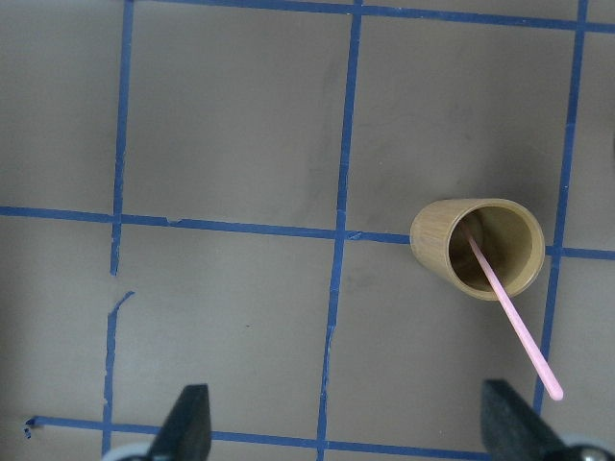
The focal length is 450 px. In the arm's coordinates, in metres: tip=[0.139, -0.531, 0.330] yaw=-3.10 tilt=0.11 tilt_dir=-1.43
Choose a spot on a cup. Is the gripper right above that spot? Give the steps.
Cup: at (506, 232)
Going straight down, the gripper lands at: (325, 281)
Offset right in the picture ≈ 0.167 m
Offset up in the picture ≈ 0.050 m
Picture right, in the arm's axes = (cos(yaw), sin(yaw)) = (cos(-3.10), sin(-3.10)) = (-0.999, -0.042)
Picture up, in the arm's axes = (-sin(yaw), cos(yaw)) = (0.042, -0.999)
Move = offset right · picture right + offset up · picture up = 0.167 · (-0.999, -0.042) + 0.050 · (0.042, -0.999) = (-0.165, -0.057) m
Target = tip + move = (0.139, -0.531) + (-0.165, -0.057) = (-0.026, -0.588) m
Distance to move = √((-0.165)² + (-0.057)²) = 0.175 m
Lined up (within 0.02 m)? 0.175 ≥ 0.02, so no
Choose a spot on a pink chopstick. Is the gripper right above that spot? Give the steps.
Pink chopstick: at (550, 381)
Going straight down, the gripper lands at: (325, 281)
Offset right in the picture ≈ 0.141 m
Offset up in the picture ≈ -0.045 m
Picture right, in the arm's axes = (cos(yaw), sin(yaw)) = (cos(-3.10), sin(-3.10)) = (-0.999, -0.042)
Picture up, in the arm's axes = (-sin(yaw), cos(yaw)) = (0.042, -0.999)
Move = offset right · picture right + offset up · picture up = 0.141 · (-0.999, -0.042) + (-0.045) · (0.042, -0.999) = (-0.143, 0.039) m
Target = tip + move = (0.139, -0.531) + (-0.143, 0.039) = (-0.004, -0.492) m
Distance to move = √((-0.143)² + 0.039²) = 0.148 m
Lined up (within 0.02 m)? 0.148 ≥ 0.02, so no
